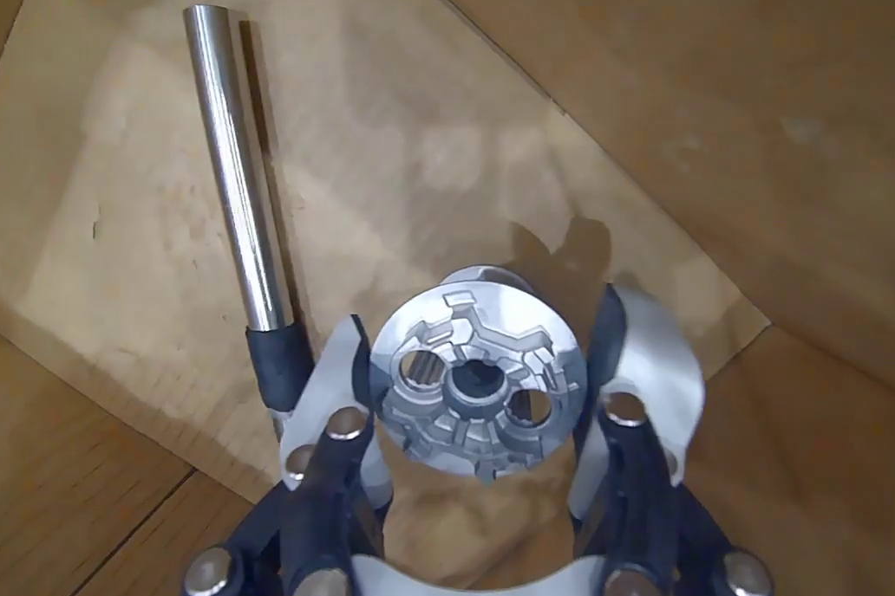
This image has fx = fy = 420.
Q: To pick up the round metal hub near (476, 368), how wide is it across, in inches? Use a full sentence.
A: The width across the round metal hub near (476, 368) works out to 2.1 inches.
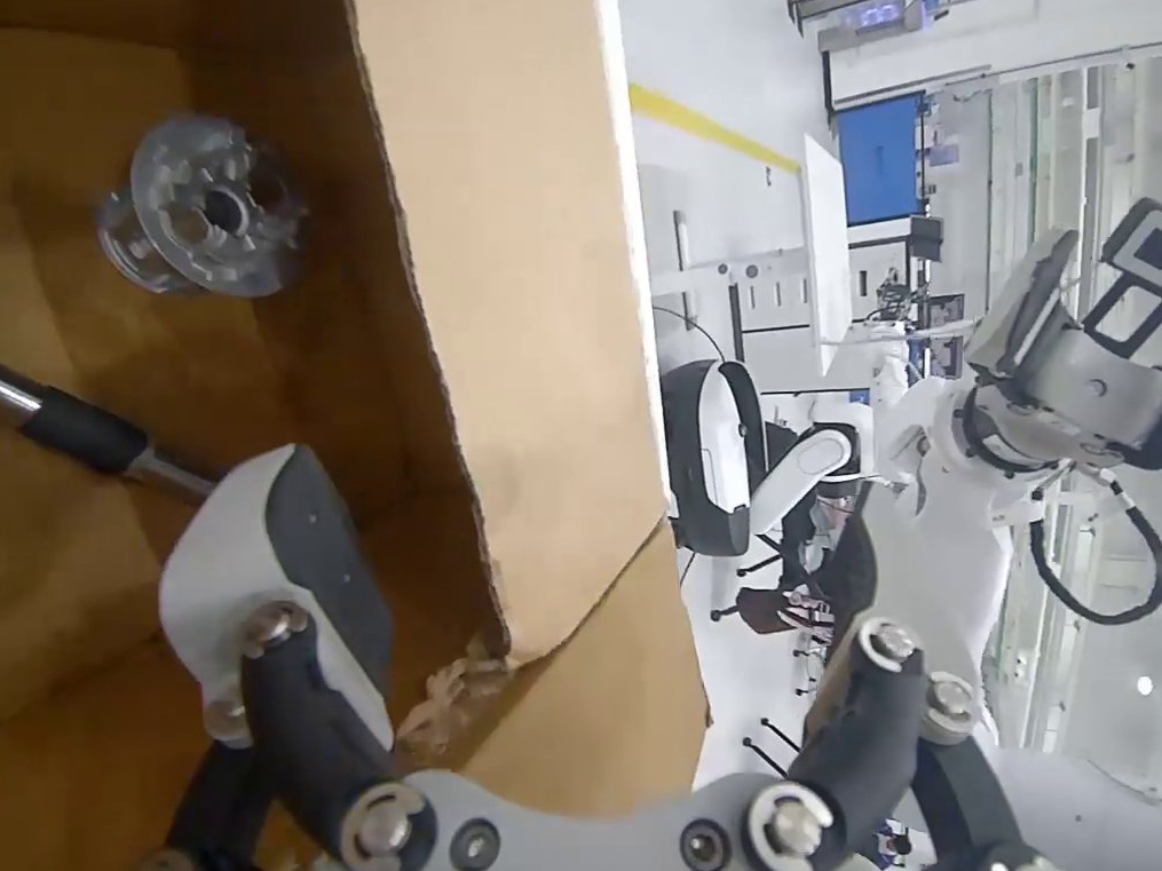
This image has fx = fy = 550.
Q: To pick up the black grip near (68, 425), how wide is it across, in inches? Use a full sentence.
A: The width across the black grip near (68, 425) works out to 0.8 inches.
